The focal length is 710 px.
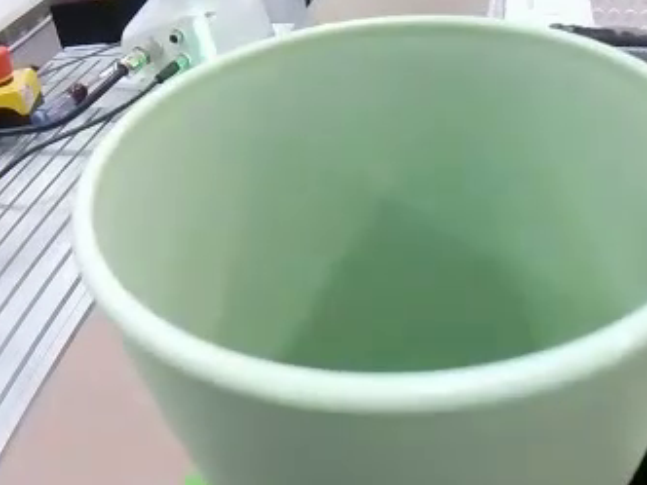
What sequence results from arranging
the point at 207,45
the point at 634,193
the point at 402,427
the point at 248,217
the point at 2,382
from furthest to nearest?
the point at 207,45 → the point at 2,382 → the point at 248,217 → the point at 634,193 → the point at 402,427

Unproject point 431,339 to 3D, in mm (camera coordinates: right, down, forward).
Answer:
(24, 22, 156)

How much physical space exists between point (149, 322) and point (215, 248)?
0.159 feet

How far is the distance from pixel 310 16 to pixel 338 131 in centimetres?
48.8

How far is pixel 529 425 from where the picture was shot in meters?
0.07

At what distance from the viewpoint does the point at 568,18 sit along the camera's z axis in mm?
334

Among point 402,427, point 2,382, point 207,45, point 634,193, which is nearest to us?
point 402,427

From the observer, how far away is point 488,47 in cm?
12.0

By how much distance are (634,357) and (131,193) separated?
73mm

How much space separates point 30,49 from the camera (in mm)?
2467

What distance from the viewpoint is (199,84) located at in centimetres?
11.2

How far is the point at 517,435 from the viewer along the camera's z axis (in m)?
0.07

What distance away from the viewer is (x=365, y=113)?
0.433ft

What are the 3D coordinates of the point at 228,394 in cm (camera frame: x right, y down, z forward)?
(-1.0, 1.6, 7.1)

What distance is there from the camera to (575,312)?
0.13 meters

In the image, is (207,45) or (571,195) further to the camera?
(207,45)

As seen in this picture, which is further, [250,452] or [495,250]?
[495,250]

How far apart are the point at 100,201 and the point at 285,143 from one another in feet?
0.14

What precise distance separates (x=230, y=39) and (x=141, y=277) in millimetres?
727

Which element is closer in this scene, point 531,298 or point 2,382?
point 531,298

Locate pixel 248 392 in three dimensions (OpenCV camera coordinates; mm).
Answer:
(-8, 15, 69)

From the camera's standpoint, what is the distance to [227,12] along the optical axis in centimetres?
76.9

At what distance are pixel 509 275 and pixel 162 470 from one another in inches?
6.46
